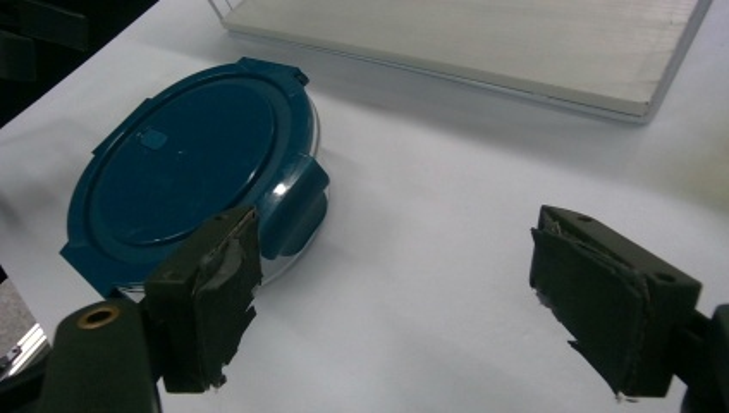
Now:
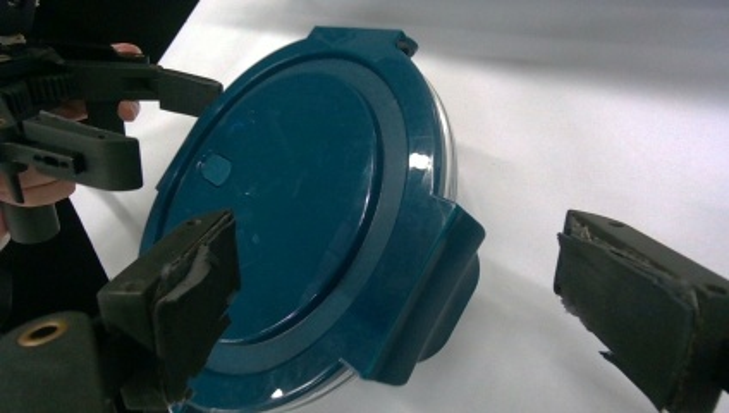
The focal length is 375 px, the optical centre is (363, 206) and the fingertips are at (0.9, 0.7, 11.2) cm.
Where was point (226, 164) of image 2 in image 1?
[162, 136]
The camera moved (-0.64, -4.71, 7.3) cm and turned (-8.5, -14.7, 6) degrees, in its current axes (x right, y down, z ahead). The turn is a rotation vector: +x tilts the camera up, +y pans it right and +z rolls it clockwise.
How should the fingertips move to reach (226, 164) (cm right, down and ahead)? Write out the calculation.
Same point in image 1: (162, 136)
Lens distortion: small
Without the rotation = (162, 136) rotated by (8.5, 14.7, -6) degrees = (260, 102)
Disparity in y = 102 - 164 = -62 px
Pixels from centre = 102 - 206 = -104 px
Depth = (focal length * move down - pixels from centre * move ahead) / disparity = (375 * (-4.71) - (-104) * 7.3) / (-62) = (-1766.25 - (-759.2)) / (-62) = -1007.05 / (-62) = 16.2 cm
Right of the camera = (x - centre x) * depth / focal length = (226 - 363) * 16.2 / 375 = -5.9 cm
Down from the camera = (y - centre y) * depth / focal length = (164 - 206) * 16.2 / 375 = -1.8 cm
Offset = (right, down, depth) - fingertips = (-5.9, -1.8, 16.2) - (0.9, 0.7, 11.2) = (-6.8, -2.5, 5.0) cm
If I closed now, would that point be between the fingertips? no
